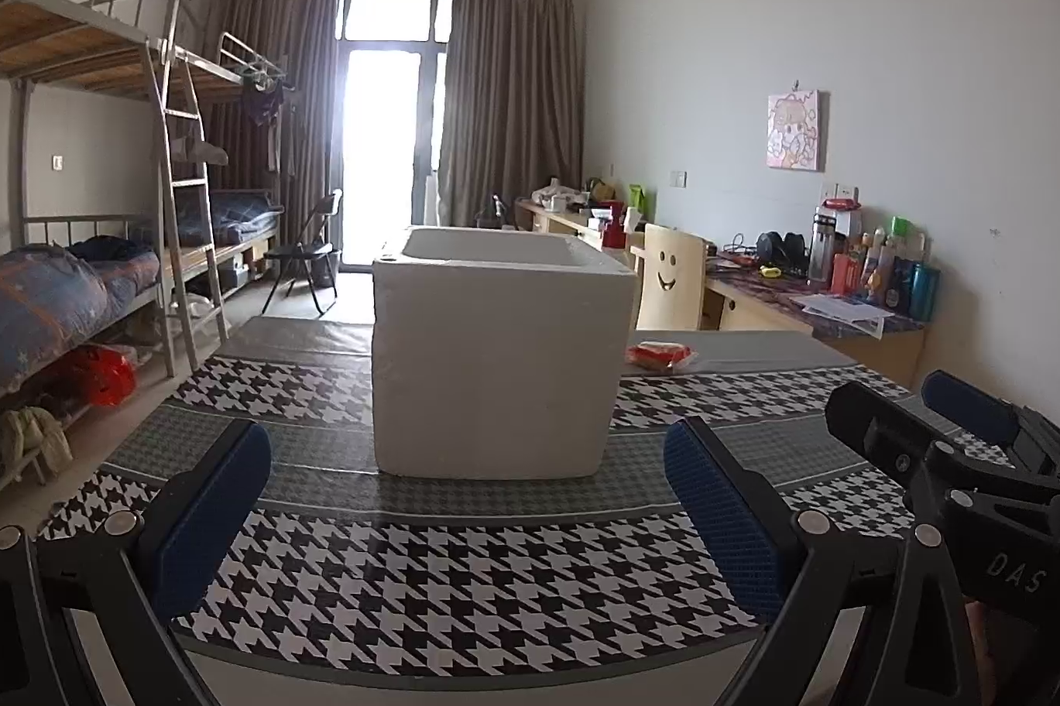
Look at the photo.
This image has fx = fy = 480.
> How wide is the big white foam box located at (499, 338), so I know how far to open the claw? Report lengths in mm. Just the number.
167
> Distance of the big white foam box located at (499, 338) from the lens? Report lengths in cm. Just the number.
30.2
